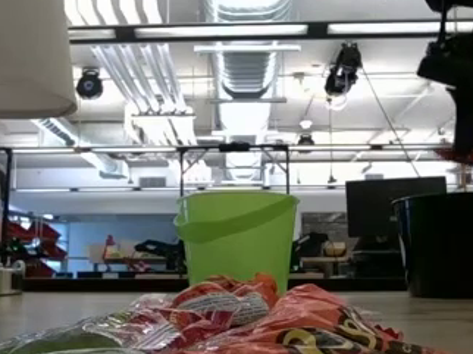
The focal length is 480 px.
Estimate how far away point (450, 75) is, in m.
0.481
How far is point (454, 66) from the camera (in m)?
0.477
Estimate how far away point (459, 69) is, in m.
0.474
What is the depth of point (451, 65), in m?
0.479
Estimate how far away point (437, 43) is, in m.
0.553
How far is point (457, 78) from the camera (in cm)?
47.6
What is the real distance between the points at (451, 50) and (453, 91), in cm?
5.7
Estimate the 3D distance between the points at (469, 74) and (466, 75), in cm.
0.4
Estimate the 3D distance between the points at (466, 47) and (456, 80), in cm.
8.9
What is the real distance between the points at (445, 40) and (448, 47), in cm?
1.0
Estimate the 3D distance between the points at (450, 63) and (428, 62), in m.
0.027
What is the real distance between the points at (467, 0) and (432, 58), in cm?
10.1
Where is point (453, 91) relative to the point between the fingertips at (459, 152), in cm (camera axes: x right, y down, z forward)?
-2.5, -6.2, -3.6
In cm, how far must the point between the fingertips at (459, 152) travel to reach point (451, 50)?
11.8
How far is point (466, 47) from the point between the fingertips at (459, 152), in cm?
11.8
